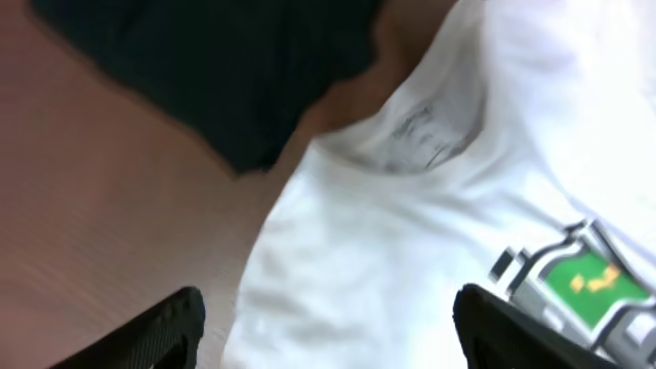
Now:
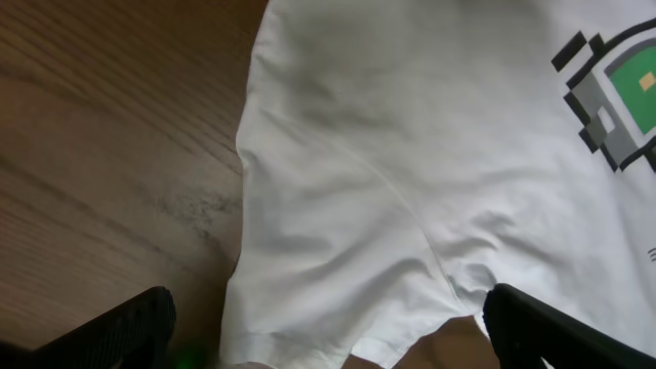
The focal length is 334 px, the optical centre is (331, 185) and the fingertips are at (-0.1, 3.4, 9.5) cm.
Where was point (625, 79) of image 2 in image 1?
[559, 283]
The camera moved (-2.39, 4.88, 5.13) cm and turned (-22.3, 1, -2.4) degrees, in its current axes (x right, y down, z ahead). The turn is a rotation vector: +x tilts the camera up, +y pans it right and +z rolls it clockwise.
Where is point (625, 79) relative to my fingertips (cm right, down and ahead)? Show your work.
In image 1: (559, 283)
Lens distortion: small
Corrected for the turn = (559, 283) rotated by (22.3, -1, 2.4) degrees = (540, 159)
Shift in x = 540 - 625 = -85 px
Pixels from centre = 540 - 331 = 209 px
Depth = (focal length · move right - pixels from centre · move ahead) / shift = (334 · (-2.39) - 209 · 5.13) / (-85) = (-798.26 - 1072.17) / (-85) = -1870.43 / (-85) = 22.0 cm
Right of the camera ≈ 19.7 cm
Down from the camera ≈ -7.1 cm
From the fingertips = (right, down, depth) - fingertips = (19.7, -7.1, 22.0) - (-0.1, 3.4, 9.5) = (19.8, -10.5, 12.5) cm
Between the fingers? no
